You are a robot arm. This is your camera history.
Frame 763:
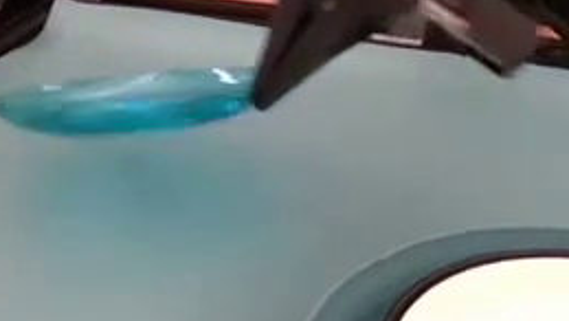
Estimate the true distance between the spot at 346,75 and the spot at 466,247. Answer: Around 28.7 centimeters.
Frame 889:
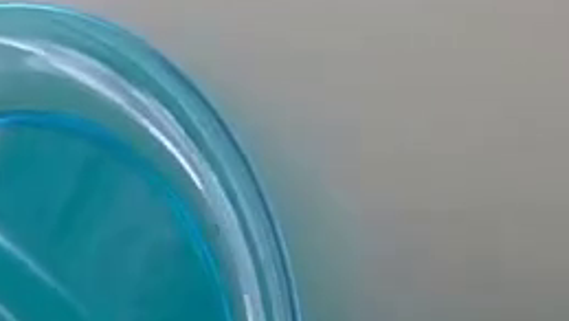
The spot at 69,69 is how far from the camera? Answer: Around 15.0 centimeters.
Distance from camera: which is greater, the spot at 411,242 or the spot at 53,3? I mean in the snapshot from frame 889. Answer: The spot at 53,3.
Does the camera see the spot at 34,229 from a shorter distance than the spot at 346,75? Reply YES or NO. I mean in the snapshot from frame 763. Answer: YES.
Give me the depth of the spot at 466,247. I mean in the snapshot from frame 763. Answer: Around 31.5 centimeters.
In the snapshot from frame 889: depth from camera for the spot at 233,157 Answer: Around 13.9 centimeters.
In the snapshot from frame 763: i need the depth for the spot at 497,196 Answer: Around 43.0 centimeters.
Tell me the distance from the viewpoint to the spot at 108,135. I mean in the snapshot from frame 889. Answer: Around 14.6 centimeters.
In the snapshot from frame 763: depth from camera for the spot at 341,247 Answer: Around 37.3 centimeters.
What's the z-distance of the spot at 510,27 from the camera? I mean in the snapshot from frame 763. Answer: Around 31.4 centimeters.
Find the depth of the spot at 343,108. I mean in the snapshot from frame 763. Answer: Around 52.5 centimeters.
